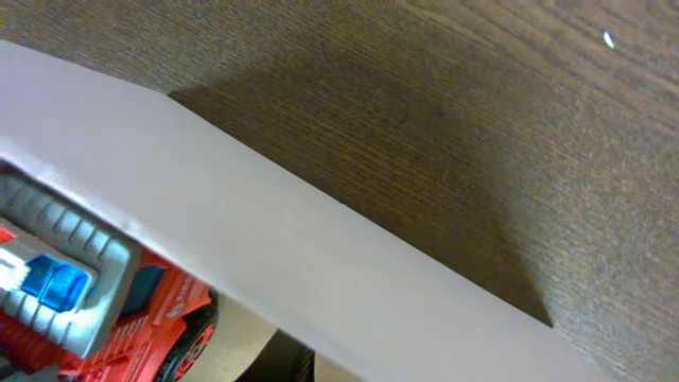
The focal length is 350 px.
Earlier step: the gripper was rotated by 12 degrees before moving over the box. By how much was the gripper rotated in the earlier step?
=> The gripper was rotated by 12 degrees.
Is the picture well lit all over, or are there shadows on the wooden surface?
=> There are shadows
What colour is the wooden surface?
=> Brown
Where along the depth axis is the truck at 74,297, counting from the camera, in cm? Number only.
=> 7.8
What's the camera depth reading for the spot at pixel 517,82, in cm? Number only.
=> 13.0
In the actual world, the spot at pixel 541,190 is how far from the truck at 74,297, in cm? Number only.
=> 15.1
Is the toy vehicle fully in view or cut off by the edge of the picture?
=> Cut off by the edge
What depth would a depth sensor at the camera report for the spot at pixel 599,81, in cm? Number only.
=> 12.7
